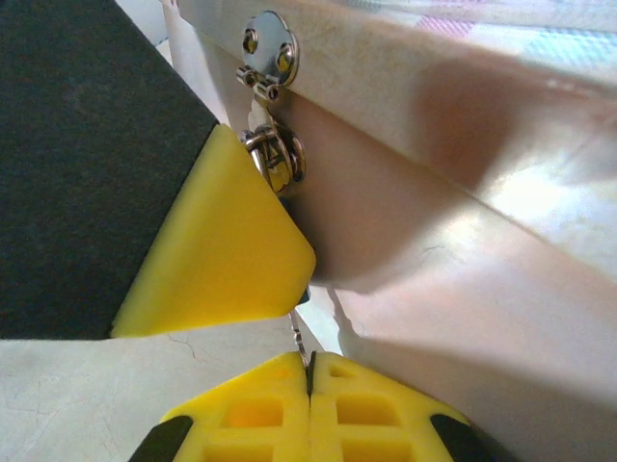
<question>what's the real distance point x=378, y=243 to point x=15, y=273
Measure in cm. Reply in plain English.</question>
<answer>Looks like 5.7 cm.</answer>
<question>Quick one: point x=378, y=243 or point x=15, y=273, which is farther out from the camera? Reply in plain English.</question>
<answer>It would be point x=378, y=243.</answer>
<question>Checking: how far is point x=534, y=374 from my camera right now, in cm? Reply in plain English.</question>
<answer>5.2 cm.</answer>
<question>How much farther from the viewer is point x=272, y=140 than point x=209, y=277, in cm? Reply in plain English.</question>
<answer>Close to 2.2 cm.</answer>
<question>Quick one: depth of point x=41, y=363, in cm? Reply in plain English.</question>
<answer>Estimated at 23.9 cm.</answer>
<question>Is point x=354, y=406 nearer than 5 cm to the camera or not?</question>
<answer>no</answer>
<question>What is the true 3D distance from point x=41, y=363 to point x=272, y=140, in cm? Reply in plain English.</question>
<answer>That's roughly 24.6 cm.</answer>
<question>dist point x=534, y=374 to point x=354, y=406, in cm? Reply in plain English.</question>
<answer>They're about 3.3 cm apart.</answer>
